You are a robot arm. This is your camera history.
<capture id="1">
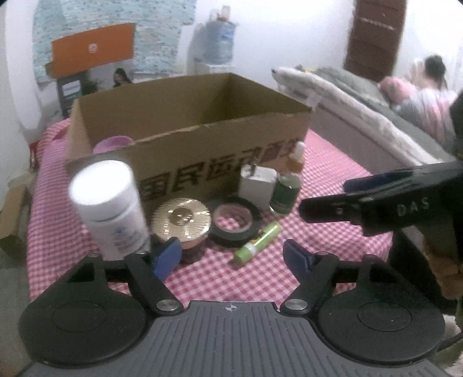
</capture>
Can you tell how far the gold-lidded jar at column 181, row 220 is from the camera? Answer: 197 mm.
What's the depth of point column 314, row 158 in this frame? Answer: 387 mm.
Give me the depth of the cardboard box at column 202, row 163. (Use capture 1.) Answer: 216 mm.
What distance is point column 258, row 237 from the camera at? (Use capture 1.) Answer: 229 mm.
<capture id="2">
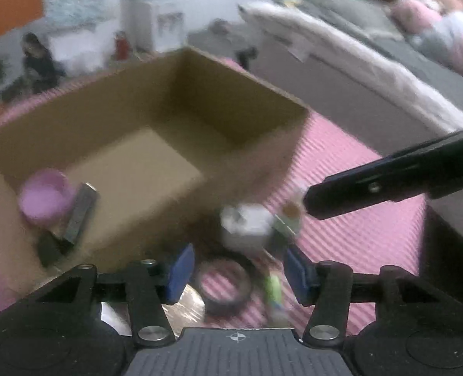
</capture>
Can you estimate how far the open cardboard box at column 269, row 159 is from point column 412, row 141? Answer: 500 mm.
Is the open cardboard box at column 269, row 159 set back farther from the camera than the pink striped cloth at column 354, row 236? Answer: No.
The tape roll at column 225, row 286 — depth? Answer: 259 mm.
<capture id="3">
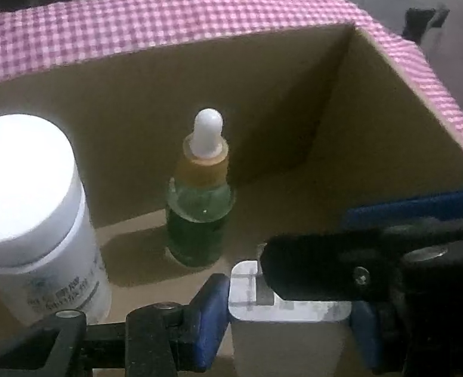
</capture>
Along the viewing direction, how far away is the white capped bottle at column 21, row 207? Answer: 124 mm.
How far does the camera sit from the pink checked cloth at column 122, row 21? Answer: 322 mm.
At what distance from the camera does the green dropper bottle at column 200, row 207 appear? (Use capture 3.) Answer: 192 mm.
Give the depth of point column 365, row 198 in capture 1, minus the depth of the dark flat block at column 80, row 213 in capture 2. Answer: -168 mm.
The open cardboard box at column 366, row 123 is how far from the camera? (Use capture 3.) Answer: 211 mm.
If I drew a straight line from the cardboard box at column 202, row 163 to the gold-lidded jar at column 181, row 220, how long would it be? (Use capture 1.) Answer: 61 mm.
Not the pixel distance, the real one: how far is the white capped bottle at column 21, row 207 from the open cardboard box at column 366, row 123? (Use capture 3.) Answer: 160 mm.
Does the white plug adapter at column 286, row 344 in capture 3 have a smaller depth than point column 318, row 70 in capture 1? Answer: Yes.
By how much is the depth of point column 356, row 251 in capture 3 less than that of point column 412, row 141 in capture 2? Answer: 472 mm.
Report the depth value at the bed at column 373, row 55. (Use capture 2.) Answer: 564 mm.
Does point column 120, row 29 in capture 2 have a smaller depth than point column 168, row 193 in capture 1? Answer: No.
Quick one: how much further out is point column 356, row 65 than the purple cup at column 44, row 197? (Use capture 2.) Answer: 299 mm.
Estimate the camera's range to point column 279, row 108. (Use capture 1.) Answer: 334 mm.
